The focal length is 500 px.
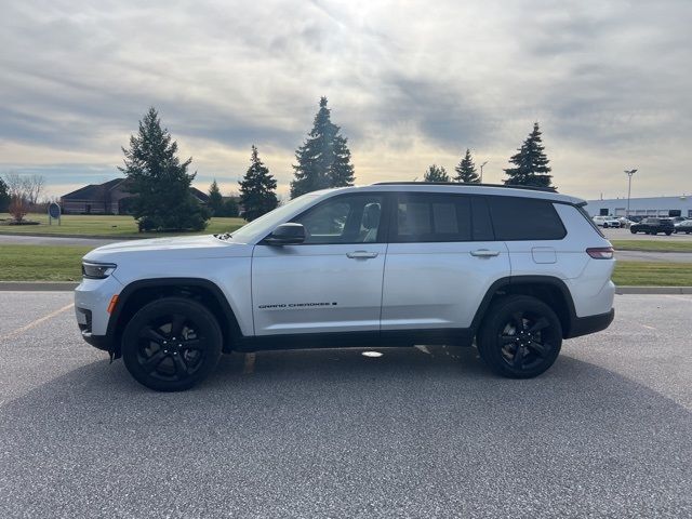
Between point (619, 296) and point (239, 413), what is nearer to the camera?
point (239, 413)

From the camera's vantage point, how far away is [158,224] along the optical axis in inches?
1410

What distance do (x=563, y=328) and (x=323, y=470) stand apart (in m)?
3.04

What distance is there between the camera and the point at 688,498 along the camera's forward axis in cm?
283

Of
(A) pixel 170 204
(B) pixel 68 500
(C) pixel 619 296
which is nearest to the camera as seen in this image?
(B) pixel 68 500

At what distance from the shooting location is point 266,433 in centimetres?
361

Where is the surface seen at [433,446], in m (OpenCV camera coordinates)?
(0.59, 1.27, 3.44)

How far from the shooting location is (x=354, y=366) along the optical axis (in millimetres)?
5203

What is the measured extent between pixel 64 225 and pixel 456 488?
46.2 metres

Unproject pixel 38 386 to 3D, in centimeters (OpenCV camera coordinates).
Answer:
(-271, 112, 444)

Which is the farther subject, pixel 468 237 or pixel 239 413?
pixel 468 237

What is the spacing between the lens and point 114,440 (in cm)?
346

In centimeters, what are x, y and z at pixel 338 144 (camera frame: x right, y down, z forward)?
(-69, -1138, 4981)

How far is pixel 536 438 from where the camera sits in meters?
3.58

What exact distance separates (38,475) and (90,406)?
42.6 inches

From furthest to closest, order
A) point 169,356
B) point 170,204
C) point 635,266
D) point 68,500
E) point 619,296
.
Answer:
point 170,204, point 635,266, point 619,296, point 169,356, point 68,500

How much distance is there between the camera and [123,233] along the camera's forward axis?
32688 millimetres

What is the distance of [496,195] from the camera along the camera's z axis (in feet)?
16.1

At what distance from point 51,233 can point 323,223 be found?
99.3ft

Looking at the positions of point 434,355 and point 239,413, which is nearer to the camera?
point 239,413

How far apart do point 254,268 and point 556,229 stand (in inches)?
116

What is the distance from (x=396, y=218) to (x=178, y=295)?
2087 mm

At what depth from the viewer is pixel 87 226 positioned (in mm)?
39938
